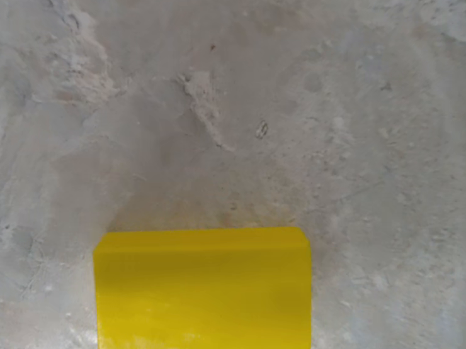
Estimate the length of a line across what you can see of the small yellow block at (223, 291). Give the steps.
Real size ≈ 5.8 cm
Opposite edges: (95, 295), (311, 289)
Apparent size = √((311 − 95)² + (295 − 289)²) = 216 px
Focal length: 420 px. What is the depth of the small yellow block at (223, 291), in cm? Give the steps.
Depth = focal length × real size ÷ apparent size = 420 × 5.8 ÷ 216 = 11.3 cm
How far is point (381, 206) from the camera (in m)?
0.130
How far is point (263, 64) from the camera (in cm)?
12.7
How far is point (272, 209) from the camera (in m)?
0.131
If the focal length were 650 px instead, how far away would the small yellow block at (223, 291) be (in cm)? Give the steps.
Depth = focal length × real size ÷ apparent size = 650 × 5.8 ÷ 216 = 17.5 cm
